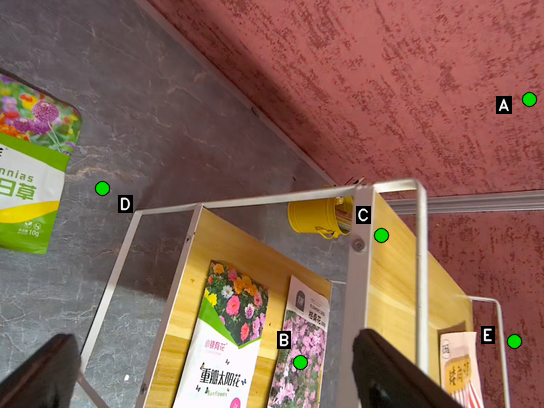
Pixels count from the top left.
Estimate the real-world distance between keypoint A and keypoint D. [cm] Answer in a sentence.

The actual distance between keypoint A and keypoint D is close to 68.0 cm.

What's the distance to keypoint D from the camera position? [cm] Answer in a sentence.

From where the picture was taken, keypoint D is about 36.0 cm away.

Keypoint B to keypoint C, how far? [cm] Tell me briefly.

Keypoint B and keypoint C are 27.9 cm apart.

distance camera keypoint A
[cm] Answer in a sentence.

The photo places keypoint A at a depth of 54.8 cm.

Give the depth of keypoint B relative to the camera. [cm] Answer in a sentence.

The camera's distance to keypoint B comes out to 40.5 cm.

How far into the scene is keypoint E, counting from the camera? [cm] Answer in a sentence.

The range from the camera to keypoint E is 75.1 cm.

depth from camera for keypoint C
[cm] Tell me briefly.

From the lens, keypoint C is about 18.9 cm away.

